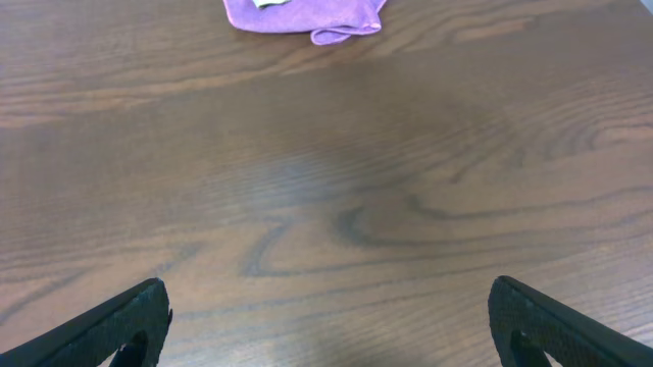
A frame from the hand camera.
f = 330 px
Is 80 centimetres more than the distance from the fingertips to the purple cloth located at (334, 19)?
Yes.

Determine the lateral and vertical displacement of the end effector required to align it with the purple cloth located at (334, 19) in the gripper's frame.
Right: 1.0 centimetres, then up: 8.3 centimetres.

